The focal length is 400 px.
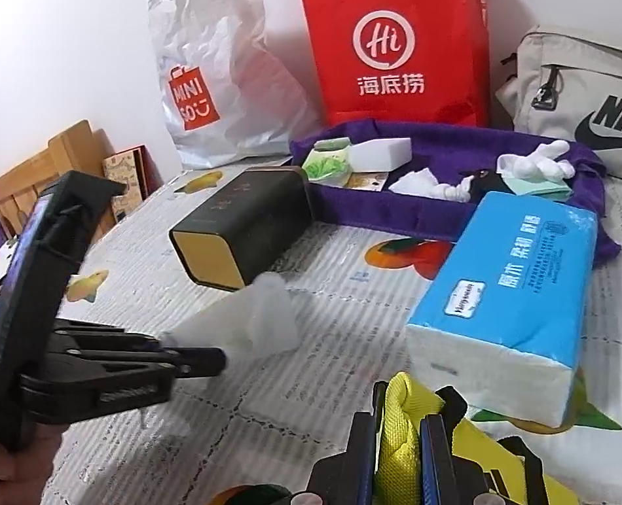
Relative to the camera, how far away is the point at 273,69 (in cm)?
56.2

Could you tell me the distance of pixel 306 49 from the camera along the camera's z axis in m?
0.66

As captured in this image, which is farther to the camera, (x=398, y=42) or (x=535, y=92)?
(x=398, y=42)

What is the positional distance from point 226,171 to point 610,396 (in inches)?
23.04

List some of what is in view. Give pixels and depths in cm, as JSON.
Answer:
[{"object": "red paper bag", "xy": [395, 35], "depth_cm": 46.7}, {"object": "yellow pouch", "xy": [398, 433], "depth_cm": 10.1}, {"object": "blue tissue pack", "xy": [510, 283], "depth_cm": 19.4}, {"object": "purple tray", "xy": [389, 205], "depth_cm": 35.6}]

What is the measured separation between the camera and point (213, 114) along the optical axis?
56.6cm

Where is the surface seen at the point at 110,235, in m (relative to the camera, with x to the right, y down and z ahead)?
(-0.304, -0.036, 0.558)

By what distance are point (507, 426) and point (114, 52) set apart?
1065mm

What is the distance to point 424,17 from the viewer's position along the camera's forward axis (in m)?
0.44

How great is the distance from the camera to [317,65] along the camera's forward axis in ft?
1.82

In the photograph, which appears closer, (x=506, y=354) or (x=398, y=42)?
(x=506, y=354)

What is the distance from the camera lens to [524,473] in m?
0.12

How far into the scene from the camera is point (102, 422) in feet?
0.87

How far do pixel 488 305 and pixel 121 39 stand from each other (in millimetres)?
995

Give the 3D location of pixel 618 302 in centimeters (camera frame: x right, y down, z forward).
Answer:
(22.1, 2.9, 23.0)

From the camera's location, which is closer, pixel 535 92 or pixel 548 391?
pixel 548 391

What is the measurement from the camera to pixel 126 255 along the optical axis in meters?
0.48

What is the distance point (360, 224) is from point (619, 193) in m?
0.29
